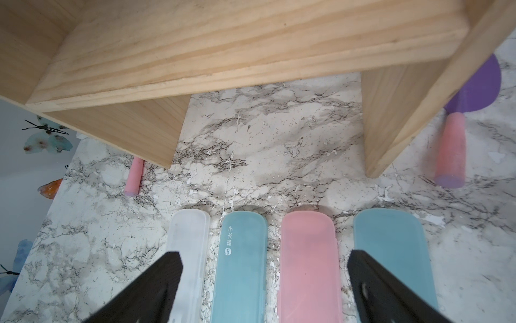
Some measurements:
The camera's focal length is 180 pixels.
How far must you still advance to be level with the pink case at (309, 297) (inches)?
Only counting the approach direction, the pink case at (309, 297) is forward of the fingertip plane by 2.9 in.
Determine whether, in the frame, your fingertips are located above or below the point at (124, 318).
In the frame, the fingertips are above the point at (124, 318).
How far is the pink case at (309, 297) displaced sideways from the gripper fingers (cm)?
Seen from the wrist camera, the pink case at (309, 297) is offset from the fingertips by 6.4 cm to the right.
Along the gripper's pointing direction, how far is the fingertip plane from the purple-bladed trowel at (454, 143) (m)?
Ignoring sideways offset, the purple-bladed trowel at (454, 143) is ahead of the fingertips along the approach axis by 0.149 m.
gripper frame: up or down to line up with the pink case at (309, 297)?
In the gripper's frame, the vertical direction toward the pink case at (309, 297) is down.
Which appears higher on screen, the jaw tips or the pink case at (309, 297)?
In the image, the jaw tips appear higher than the pink case at (309, 297).
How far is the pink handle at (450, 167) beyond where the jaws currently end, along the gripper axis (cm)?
Looking down the gripper's axis, the fingertips are behind the pink handle at (450, 167) by 12.4 cm.
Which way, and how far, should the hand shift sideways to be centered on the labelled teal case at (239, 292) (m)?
The left/right displacement of the labelled teal case at (239, 292) relative to the tool tip is 0.030 m to the left.
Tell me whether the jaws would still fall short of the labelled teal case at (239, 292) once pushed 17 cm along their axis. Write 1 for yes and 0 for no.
0
